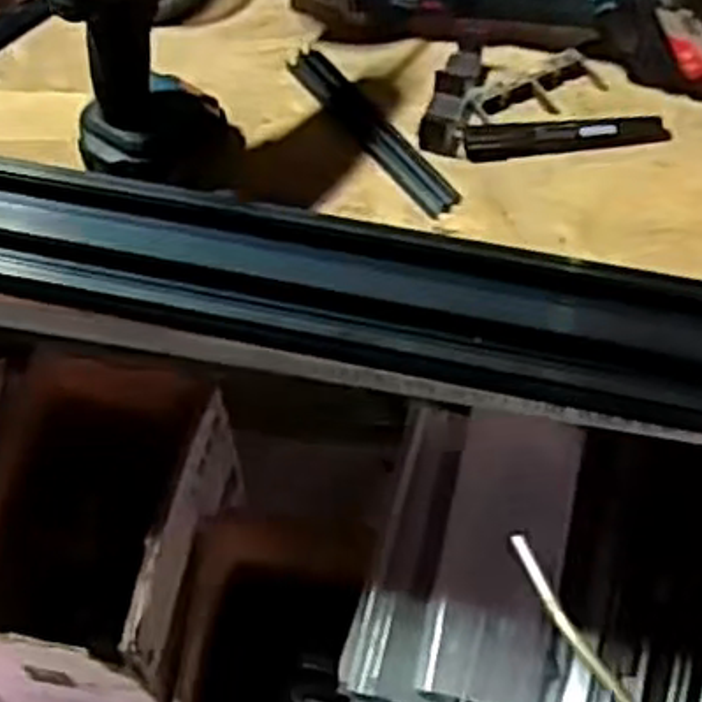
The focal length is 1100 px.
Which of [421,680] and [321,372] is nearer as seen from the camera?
[321,372]

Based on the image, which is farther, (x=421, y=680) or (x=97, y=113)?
(x=421, y=680)

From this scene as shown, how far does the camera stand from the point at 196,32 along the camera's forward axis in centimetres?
81.6

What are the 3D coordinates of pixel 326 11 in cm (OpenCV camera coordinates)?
(-1.9, -26.1, 82.8)

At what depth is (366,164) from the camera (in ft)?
2.495

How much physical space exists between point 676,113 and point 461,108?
5.93 inches

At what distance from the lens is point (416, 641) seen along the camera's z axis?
3.322ft

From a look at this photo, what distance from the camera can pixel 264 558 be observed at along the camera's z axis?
1.280 m

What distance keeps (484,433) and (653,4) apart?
455 millimetres

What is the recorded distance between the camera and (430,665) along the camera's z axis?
999mm

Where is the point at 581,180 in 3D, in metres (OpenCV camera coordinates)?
(0.161, -0.120, 0.768)

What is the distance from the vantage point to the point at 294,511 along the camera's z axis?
1283mm

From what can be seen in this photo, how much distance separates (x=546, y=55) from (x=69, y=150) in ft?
1.168

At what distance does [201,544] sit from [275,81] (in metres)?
0.542

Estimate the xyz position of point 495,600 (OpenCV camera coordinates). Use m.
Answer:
(0.132, 0.228, 1.027)

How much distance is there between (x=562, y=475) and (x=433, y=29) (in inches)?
17.82

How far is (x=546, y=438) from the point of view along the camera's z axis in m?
1.050

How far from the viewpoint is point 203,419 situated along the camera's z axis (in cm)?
114.3

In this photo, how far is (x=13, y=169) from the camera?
0.774m

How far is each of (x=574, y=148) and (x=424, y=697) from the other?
50.6 centimetres
